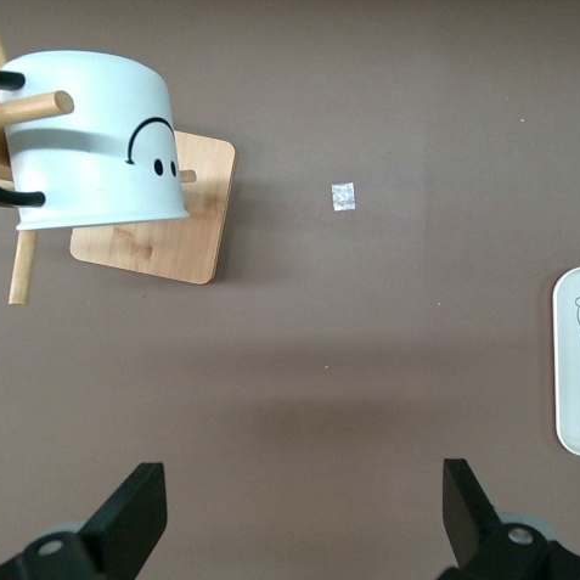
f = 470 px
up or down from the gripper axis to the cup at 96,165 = up
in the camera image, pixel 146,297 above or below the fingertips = above
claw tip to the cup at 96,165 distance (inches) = 7.4
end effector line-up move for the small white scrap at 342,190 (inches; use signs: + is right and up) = (0.6, 5.7)
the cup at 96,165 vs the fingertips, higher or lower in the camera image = higher
